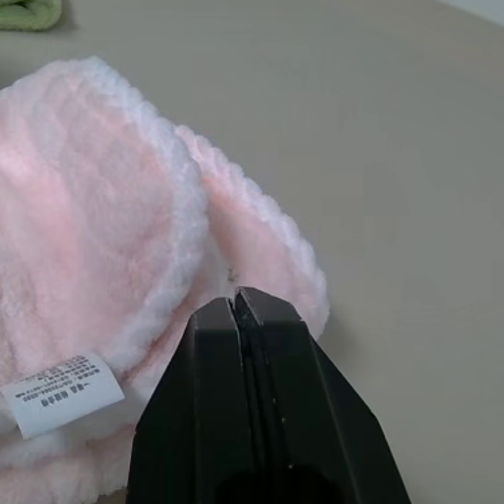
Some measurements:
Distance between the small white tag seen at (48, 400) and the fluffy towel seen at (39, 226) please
76 mm

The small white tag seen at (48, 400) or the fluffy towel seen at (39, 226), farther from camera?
the fluffy towel

